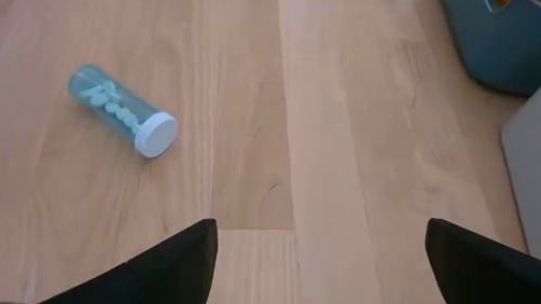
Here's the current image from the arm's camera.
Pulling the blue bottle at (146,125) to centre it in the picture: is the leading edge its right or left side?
right
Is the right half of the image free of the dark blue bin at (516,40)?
no
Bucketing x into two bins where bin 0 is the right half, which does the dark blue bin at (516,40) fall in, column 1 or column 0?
column 0
